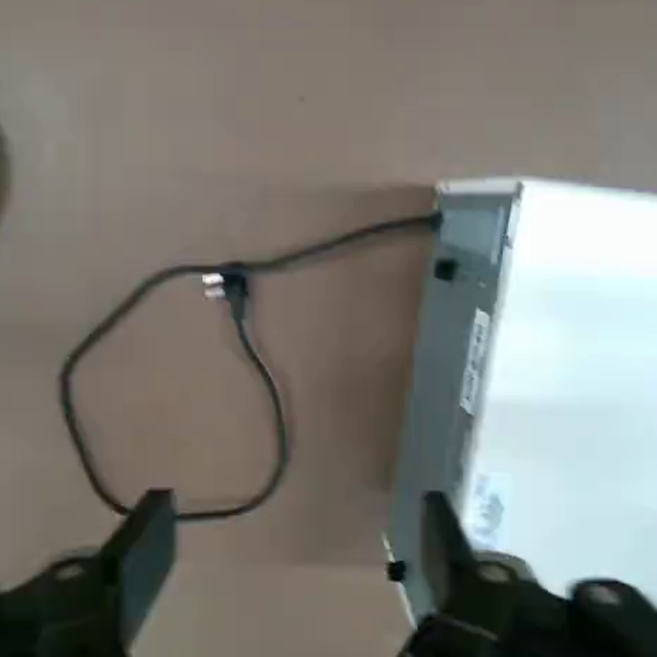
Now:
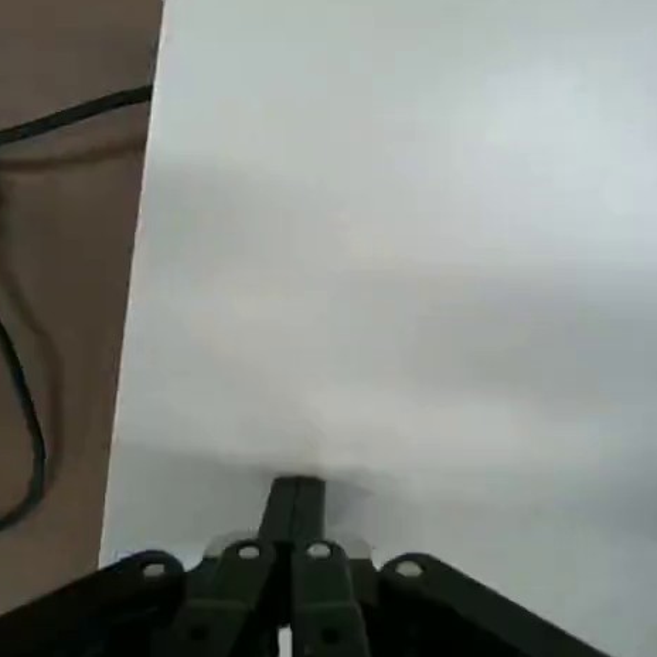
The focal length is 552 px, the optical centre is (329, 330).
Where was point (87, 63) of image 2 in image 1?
[314, 205]
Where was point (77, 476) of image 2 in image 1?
[303, 465]
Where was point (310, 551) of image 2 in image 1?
on the gripper
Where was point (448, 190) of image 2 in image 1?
[610, 310]
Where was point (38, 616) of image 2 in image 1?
on the gripper
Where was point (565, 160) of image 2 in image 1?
[653, 294]
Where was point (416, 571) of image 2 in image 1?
on the gripper
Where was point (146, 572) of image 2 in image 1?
on the gripper
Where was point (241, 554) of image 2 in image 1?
on the gripper
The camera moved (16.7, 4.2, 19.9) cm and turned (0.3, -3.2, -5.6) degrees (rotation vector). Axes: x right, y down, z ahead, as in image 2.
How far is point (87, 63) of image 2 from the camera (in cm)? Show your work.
In image 1: (314, 205)
Lens distortion: small
Without the rotation = (314, 205) rotated by (-0.3, 3.2, 5.6) degrees = (357, 209)
Parallax in x = 357 − 87 = 270 px
Pixels from centre = 357 − 329 = 28 px
Depth = (focal length × move right − pixels from centre × move ahead) / parallax = (552 × 16.7 − 28 × 19.9) / 270 = (9218.4 − 557.2) / 270 = 8661.2 / 270 = 32.1 cm
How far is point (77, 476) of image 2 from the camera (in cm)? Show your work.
In image 1: (303, 465)
Lens distortion: small
Without the rotation = (303, 465) rotated by (-0.3, 3.2, 5.6) degrees = (321, 466)
Parallax in x = 321 − 77 = 244 px
Pixels from centre = 321 − 329 = -8 px
Depth = (focal length × move right − pixels from centre × move ahead) / parallax = (552 × 16.7 − (-8) × 19.9) / 244 = (9218.4 − (-159.2)) / 244 = 9377.6 / 244 = 38.4 cm
